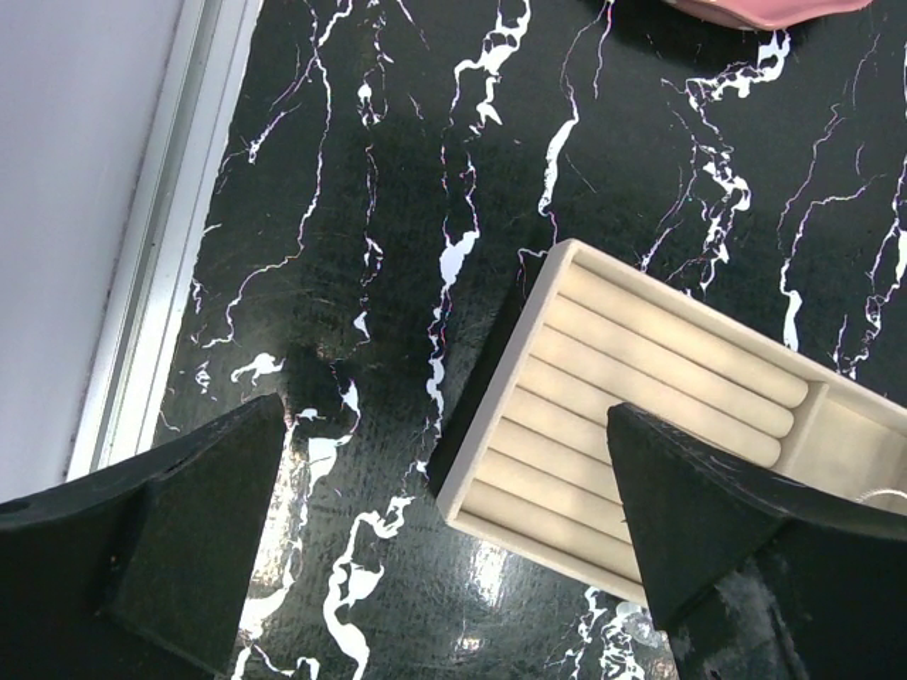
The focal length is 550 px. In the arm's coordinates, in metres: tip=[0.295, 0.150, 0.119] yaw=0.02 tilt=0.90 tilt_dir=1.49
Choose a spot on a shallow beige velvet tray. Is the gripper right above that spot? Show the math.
Shallow beige velvet tray: at (605, 336)
Spot straight below the gripper: (418, 392)
Offset right in the picture ~ 0.085 m
Offset up in the picture ~ 0.027 m
Picture right, in the arm's axes = (cos(yaw), sin(yaw)) = (cos(0.02), sin(0.02)) = (1.000, 0.020)
Picture up, in the arm's axes = (-sin(yaw), cos(yaw)) = (-0.020, 1.000)
Move = offset right * picture right + offset up * picture up = 0.085 * (1.000, 0.020) + 0.027 * (-0.020, 1.000) = (0.084, 0.029) m
New position = tip + move = (0.295, 0.150) + (0.084, 0.029) = (0.379, 0.179) m
Distance to move = sqrt(0.084**2 + 0.029**2) = 0.089 m
Lined up (within 0.02 m)? 0.089 >= 0.02, so no
